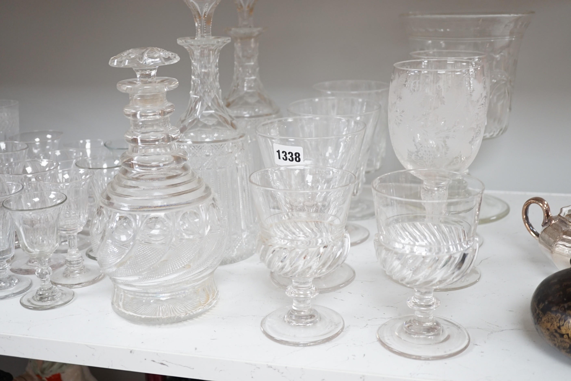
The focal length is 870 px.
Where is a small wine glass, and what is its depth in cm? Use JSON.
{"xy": [425, 253], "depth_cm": 68.2}
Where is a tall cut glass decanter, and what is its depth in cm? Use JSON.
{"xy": [157, 209], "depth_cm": 73.2}
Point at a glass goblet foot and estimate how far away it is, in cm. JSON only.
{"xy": [424, 344], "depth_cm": 69.7}
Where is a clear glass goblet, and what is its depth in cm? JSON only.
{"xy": [438, 116], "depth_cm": 79.0}
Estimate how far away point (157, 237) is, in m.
0.735
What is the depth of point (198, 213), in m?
0.750
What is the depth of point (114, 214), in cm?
73.9
